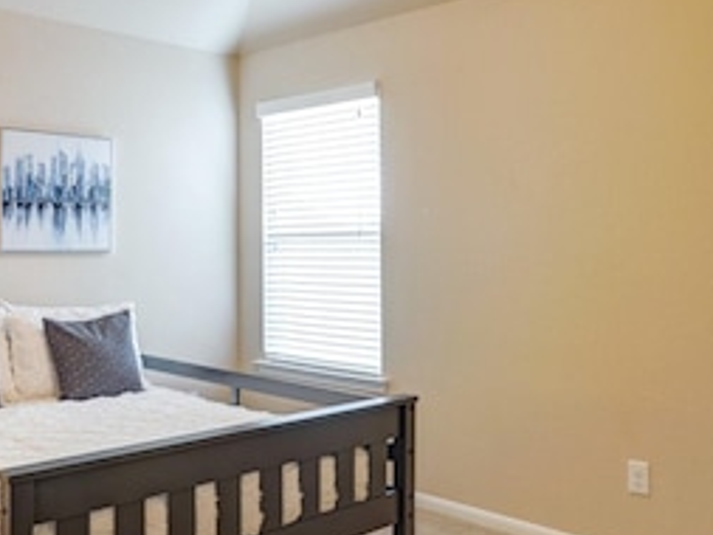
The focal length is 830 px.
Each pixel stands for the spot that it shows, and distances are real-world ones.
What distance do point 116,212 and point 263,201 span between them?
826 millimetres

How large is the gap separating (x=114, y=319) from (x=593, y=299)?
2053 mm

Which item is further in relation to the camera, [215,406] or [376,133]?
[376,133]

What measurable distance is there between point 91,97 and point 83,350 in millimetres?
1311

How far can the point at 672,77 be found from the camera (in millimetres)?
3042

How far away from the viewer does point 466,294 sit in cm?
367

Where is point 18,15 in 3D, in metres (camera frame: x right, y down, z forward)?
(-1.57, -1.17, 3.67)

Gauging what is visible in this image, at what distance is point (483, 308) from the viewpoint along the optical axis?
3612mm

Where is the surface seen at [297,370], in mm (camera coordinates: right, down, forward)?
(-328, 536, 4411)

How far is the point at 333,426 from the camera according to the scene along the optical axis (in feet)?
8.56

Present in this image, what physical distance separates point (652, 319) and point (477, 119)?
1103 millimetres

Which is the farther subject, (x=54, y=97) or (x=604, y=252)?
(x=54, y=97)

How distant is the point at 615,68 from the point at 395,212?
1187mm

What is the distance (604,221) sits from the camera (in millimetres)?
3240

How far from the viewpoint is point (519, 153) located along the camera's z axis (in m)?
3.47

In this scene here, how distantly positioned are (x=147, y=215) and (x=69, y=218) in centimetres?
45

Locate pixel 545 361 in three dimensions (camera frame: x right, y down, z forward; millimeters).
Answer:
(752, 373, 3425)

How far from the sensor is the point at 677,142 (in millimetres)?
3044

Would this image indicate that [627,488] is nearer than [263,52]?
Yes

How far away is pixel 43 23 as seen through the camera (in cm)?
377

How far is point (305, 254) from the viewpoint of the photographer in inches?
171
